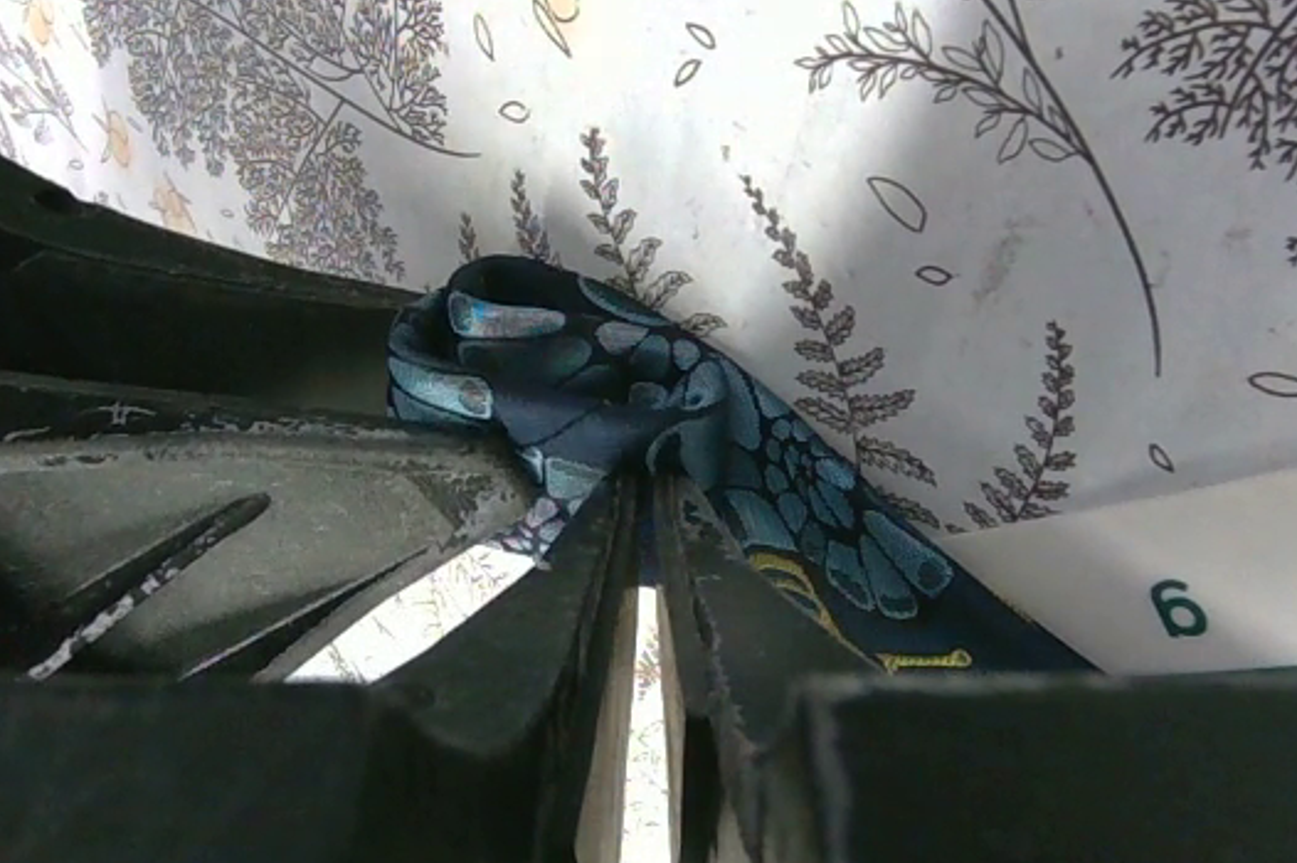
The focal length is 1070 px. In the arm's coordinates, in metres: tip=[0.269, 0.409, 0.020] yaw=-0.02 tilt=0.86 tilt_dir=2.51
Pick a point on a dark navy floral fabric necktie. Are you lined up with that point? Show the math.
Dark navy floral fabric necktie: at (536, 358)
Going straight down, the gripper lands at: (645, 495)
Gap right in the picture ≈ -0.017 m
Gap up in the picture ≈ 0.017 m
Picture right, in the arm's axes = (cos(yaw), sin(yaw)) = (cos(-0.02), sin(-0.02)) = (1.000, -0.020)
Picture up, in the arm's axes = (-sin(yaw), cos(yaw)) = (0.020, 1.000)
Move = gap right × picture right + gap up × picture up = -0.017 × (1.000, -0.020) + 0.017 × (0.020, 1.000) = (-0.017, 0.017) m
New position = tip + move = (0.269, 0.409) + (-0.017, 0.017) = (0.252, 0.426) m
Length of the move = √((-0.017)² + 0.017²) = 0.024 m
Lined up (within 0.02 m)? 0.024 ≥ 0.02, so no
